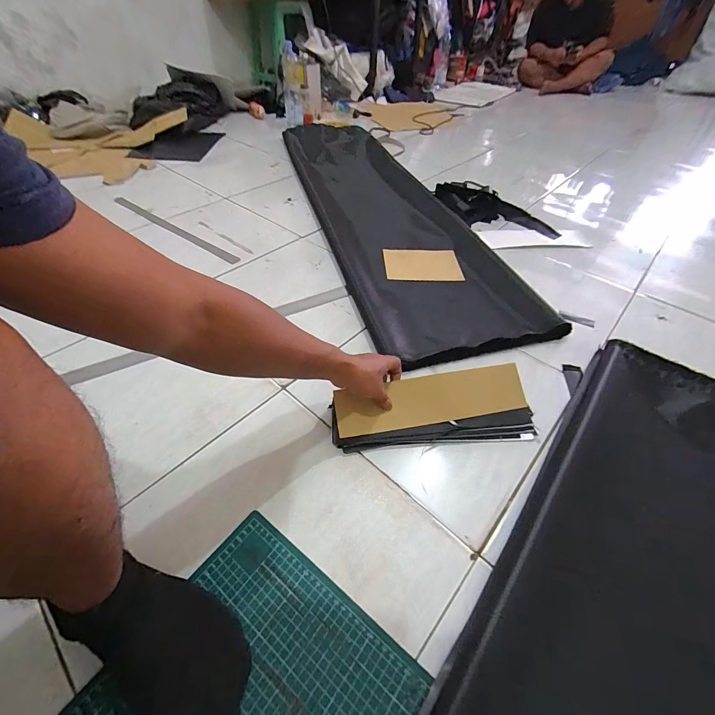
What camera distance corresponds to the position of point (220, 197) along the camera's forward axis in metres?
1.22

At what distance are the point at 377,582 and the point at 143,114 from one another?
2.18 m

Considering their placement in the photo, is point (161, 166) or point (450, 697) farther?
point (161, 166)

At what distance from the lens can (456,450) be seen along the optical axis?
553mm

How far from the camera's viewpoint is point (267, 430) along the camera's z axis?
0.58 metres

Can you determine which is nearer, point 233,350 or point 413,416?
point 233,350

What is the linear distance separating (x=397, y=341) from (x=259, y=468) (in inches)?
13.74

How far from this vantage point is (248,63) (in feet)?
6.98

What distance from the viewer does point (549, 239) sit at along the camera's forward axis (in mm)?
1052

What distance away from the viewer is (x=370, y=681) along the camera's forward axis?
36.7cm

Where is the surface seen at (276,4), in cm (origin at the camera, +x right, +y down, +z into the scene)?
(-43.5, -189.8, 184.4)

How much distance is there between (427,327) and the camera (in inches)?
29.19

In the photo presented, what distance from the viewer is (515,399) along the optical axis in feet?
1.96

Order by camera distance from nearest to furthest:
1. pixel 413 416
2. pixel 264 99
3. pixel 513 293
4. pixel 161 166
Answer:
pixel 413 416, pixel 513 293, pixel 161 166, pixel 264 99

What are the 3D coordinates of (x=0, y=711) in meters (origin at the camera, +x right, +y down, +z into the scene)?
(-0.357, 0.354, 0.343)

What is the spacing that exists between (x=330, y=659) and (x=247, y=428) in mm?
331

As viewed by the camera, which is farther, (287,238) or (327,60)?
(327,60)

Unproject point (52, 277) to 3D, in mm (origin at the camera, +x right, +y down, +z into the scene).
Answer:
(-165, -43, 186)

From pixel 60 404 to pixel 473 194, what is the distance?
1.29 metres

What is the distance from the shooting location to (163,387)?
0.61 metres

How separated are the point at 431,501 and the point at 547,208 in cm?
160.1

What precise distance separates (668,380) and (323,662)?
2.396 ft

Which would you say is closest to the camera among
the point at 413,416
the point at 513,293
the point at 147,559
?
the point at 147,559
